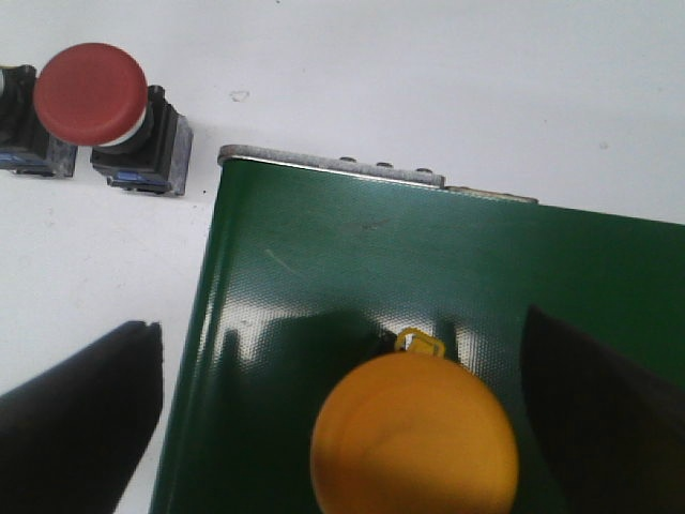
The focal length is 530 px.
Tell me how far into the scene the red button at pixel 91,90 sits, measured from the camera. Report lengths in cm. 18.4 centimeters.
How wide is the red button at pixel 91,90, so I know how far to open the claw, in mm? 38 millimeters.
